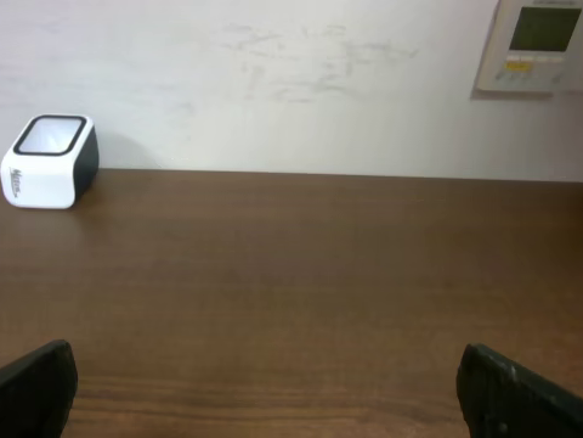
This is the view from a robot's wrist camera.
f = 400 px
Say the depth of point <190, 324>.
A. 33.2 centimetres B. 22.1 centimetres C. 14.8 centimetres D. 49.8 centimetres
A
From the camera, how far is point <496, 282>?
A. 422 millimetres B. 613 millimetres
A
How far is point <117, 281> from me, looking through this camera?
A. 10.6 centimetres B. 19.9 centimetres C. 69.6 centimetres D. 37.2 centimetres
D
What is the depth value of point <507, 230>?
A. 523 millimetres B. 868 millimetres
A
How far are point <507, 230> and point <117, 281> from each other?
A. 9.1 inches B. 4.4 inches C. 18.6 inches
C
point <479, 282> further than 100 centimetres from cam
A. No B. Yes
A
